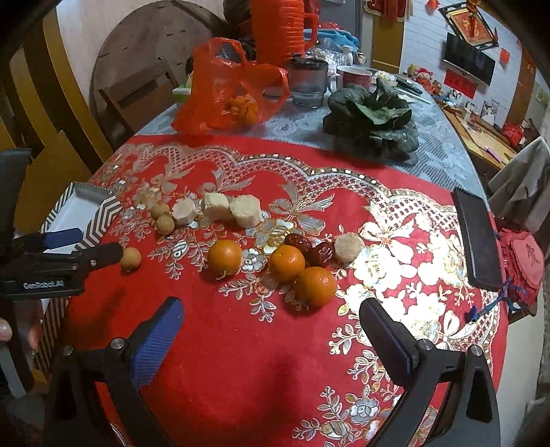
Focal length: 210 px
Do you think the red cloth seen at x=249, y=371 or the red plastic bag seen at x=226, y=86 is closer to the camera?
The red cloth.
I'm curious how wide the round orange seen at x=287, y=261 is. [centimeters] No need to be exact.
3 centimeters.
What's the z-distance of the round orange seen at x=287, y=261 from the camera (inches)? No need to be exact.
7 inches.
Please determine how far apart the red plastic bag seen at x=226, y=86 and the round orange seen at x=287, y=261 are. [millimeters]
265 millimeters.
